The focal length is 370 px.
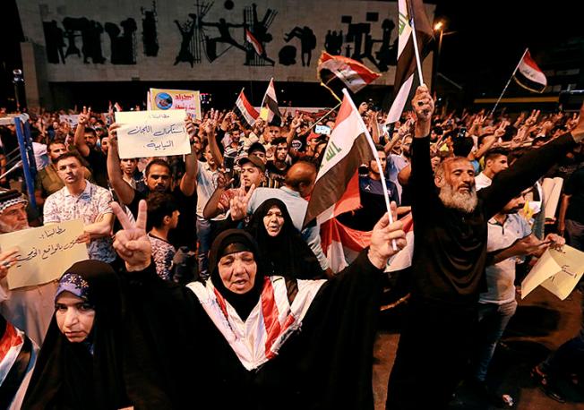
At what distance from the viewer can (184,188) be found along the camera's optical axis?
14.0 feet

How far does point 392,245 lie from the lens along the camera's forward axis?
1865mm

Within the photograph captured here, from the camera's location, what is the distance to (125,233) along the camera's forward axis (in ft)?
5.79

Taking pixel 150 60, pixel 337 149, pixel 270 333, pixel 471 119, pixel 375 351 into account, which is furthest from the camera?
pixel 150 60

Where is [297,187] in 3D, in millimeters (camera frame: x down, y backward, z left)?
(-172, -3693, -57)

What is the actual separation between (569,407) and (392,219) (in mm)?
2811

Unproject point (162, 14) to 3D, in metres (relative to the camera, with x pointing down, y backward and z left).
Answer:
(-13.33, -26.20, 9.07)

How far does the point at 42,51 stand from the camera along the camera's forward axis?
82.9ft

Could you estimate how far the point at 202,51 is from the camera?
2722 cm

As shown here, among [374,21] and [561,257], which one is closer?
[561,257]

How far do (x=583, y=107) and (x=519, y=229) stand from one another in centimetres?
114

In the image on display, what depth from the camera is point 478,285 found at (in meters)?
2.68

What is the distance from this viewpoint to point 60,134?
9.41 meters

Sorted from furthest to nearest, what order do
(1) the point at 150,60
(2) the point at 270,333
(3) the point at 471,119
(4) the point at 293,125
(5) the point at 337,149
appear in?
(1) the point at 150,60 → (3) the point at 471,119 → (4) the point at 293,125 → (5) the point at 337,149 → (2) the point at 270,333

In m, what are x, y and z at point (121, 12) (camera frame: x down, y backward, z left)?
(-13.21, -25.59, 11.67)

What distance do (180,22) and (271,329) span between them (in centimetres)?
2910

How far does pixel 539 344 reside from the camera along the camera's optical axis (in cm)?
416

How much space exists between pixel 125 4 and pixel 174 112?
2686 cm

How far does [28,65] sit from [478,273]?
29.9 m

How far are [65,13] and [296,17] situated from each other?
15.7 m

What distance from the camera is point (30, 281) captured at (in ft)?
7.68

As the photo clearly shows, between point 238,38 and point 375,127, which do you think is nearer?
point 375,127

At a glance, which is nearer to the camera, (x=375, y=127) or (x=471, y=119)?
(x=375, y=127)
